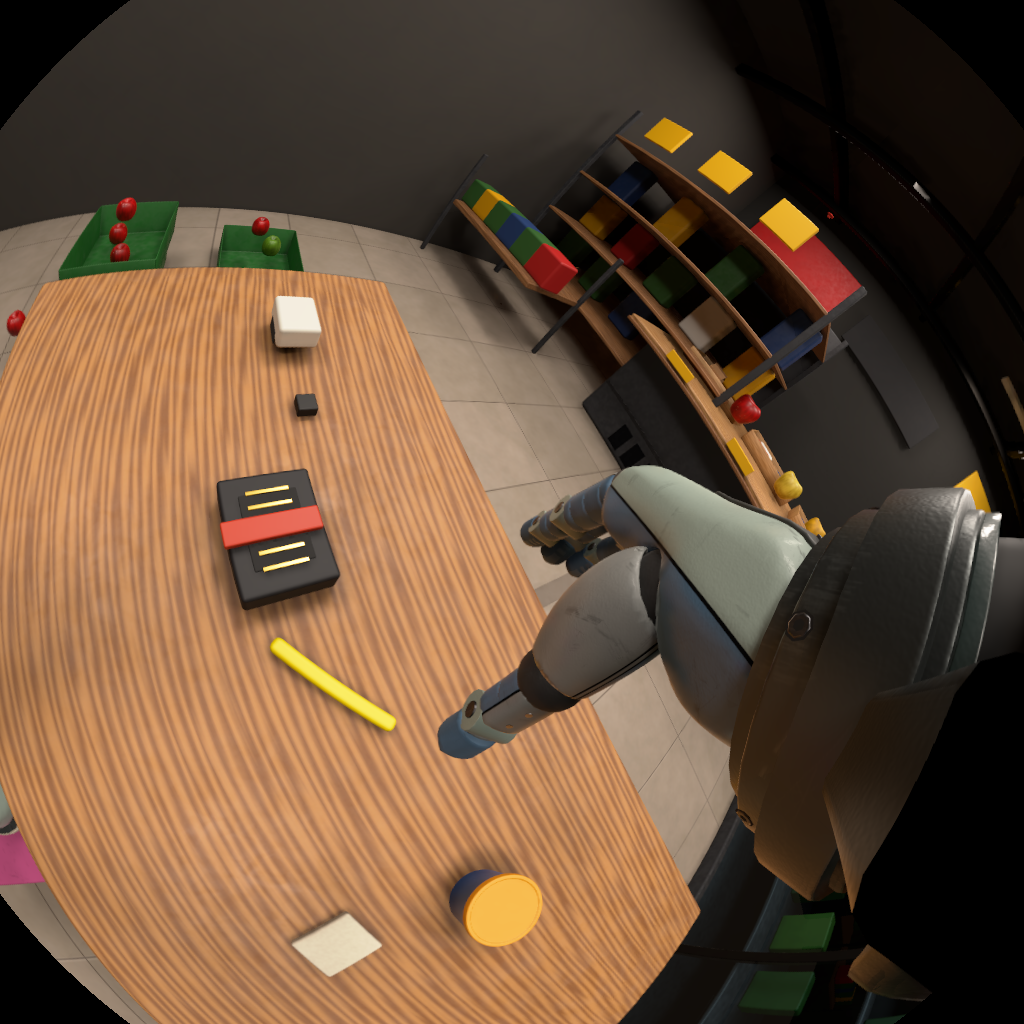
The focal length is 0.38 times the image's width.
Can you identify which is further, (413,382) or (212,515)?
(413,382)

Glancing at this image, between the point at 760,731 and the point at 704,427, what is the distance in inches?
110.04

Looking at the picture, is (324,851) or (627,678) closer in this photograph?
(324,851)

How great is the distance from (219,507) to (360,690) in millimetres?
287

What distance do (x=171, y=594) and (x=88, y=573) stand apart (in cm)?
12.4

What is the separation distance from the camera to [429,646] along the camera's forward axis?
0.504 meters

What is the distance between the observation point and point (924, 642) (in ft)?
0.061

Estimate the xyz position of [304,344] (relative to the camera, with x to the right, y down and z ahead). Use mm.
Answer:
(-366, -296, 568)

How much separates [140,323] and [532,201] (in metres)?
4.034

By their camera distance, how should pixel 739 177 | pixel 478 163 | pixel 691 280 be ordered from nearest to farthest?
pixel 739 177
pixel 478 163
pixel 691 280

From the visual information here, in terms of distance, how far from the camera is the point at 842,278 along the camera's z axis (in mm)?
3190

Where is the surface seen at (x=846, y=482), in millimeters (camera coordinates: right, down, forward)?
(4652, -410, 3926)

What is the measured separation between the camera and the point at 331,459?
0.547 metres

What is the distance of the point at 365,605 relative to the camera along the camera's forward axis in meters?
0.477

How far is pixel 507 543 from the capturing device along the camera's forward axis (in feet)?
2.251

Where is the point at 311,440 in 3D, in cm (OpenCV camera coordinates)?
(-31.3, -11.1, 53.8)

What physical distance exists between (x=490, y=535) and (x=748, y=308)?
4.477 metres

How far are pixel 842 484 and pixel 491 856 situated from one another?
19.451 feet

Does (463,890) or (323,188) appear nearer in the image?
(463,890)

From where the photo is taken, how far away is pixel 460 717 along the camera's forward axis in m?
0.107

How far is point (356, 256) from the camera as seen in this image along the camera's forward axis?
231.4 cm

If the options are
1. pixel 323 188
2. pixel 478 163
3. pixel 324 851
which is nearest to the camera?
pixel 324 851

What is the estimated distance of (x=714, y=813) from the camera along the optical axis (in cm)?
177.9
